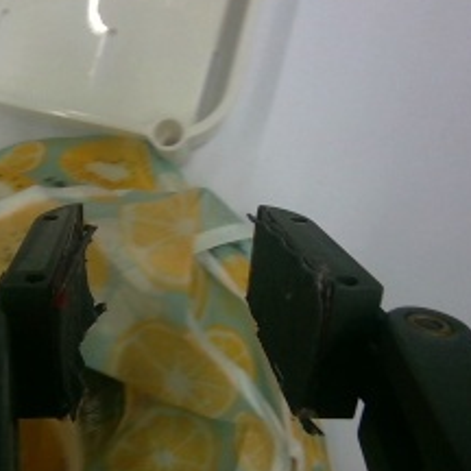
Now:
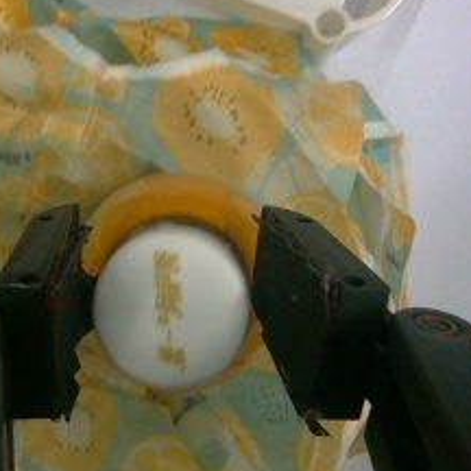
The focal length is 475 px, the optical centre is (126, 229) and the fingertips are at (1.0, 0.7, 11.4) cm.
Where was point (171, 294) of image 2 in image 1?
out of view
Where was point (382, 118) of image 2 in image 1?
[236, 220]
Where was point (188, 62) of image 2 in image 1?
[8, 203]
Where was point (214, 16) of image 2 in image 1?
[73, 133]
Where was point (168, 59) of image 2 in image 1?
out of view
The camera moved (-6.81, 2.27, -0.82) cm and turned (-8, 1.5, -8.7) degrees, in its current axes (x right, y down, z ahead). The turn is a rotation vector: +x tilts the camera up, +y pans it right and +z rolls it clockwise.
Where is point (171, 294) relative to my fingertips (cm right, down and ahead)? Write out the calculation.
Match in image 1: out of view, so can't triangulate
Depth ≈ 10.0 cm
Right of the camera = (x - centre x) · depth / focal length = (171 - 126) · 10.0 / 475 = 0.9 cm
Down from the camera = (y - centre y) · depth / focal length = (294 - 229) · 10.0 / 475 = 1.4 cm
Offset = (right, down, depth) - fingertips = (0.9, 1.4, 10.0) - (1.0, 0.7, 11.4) = (-0.1, 0.7, -1.4) cm
Would closing now pinch that exact spot? yes
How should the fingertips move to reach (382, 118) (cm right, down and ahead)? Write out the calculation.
Match in image 1: (236, 220)
Lens distortion: small
Corrected for the turn = (236, 220) rotated by (8, -1.5, 8.7) degrees = (229, 170)
Parallax in x = 229 - 382 = -153 px
Pixels from centre = 229 - 126 = 103 px
Depth = (focal length · move right - pixels from centre · move ahead) / parallax = (475 · (-6.81) - 103 · (-0.82)) / (-153) = (-3234.75 - (-84.46)) / (-153) = -3150.29 / (-153) = 20.6 cm
Right of the camera = (x - centre x) · depth / focal length = (382 - 126) · 20.6 / 475 = 11.1 cm
Down from the camera = (y - centre y) · depth / focal length = (118 - 229) · 20.6 / 475 = -4.8 cm
Offset = (right, down, depth) - fingertips = (11.1, -4.8, 20.6) - (1.0, 0.7, 11.4) = (10.1, -5.5, 9.2) cm
Would closing now pinch that exact spot? no
